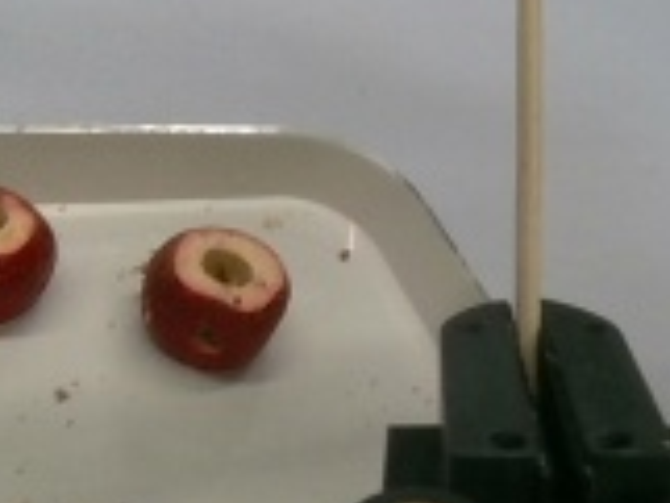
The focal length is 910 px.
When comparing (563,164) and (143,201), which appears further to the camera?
(563,164)

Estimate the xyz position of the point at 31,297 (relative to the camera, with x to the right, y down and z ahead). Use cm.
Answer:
(-5.9, 0.9, 18.5)

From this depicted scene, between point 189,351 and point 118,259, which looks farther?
point 118,259

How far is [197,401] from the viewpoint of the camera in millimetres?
190

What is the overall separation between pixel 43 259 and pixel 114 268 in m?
0.026

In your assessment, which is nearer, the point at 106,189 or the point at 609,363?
the point at 609,363

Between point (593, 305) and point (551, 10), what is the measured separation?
0.197 m

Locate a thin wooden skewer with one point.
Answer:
(530, 97)

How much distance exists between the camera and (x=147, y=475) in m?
0.173

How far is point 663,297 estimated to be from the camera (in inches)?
11.23

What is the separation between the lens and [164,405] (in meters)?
0.186

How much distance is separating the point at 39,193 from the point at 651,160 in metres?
0.236

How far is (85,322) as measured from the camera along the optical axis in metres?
0.195

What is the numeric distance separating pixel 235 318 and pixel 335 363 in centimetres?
3.5

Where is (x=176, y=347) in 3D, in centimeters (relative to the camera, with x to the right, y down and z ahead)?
(-3.2, 2.0, 19.0)

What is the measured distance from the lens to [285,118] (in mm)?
280

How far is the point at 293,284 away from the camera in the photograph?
225mm

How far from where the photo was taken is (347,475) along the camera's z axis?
0.619ft
